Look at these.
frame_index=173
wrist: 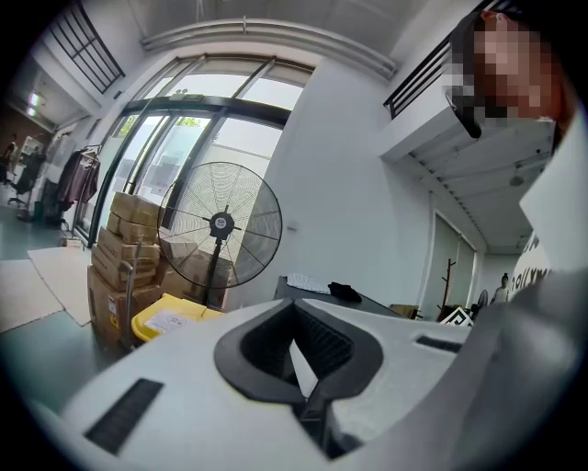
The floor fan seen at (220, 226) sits 73 centimetres from the camera.
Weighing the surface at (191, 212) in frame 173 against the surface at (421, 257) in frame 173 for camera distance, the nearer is the surface at (191, 212) in frame 173.
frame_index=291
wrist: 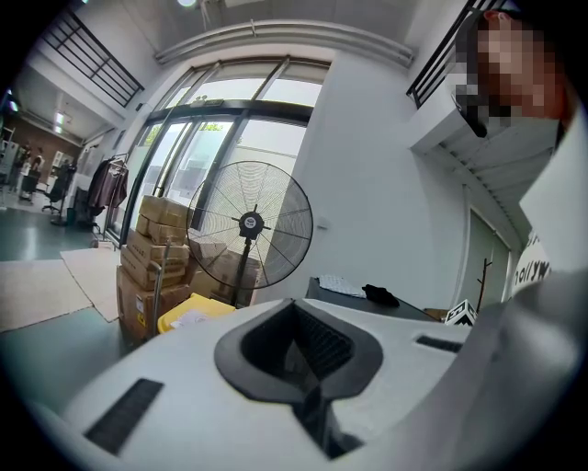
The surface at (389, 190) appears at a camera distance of 115 centimetres.
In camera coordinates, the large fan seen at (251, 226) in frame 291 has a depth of 75 centimetres.
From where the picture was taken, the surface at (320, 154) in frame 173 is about 131 centimetres away.
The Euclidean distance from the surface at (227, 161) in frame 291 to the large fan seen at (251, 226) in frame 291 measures 141 centimetres.
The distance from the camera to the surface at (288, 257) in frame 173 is 120 centimetres.
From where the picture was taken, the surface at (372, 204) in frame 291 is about 115 centimetres away.
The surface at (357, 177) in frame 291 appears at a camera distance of 117 centimetres.
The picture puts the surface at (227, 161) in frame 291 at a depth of 160 centimetres.
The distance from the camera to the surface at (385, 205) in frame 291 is 115 centimetres.
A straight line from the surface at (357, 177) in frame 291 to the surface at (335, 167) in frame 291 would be 23 centimetres long.
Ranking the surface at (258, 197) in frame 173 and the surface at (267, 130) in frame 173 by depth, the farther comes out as the surface at (267, 130) in frame 173.
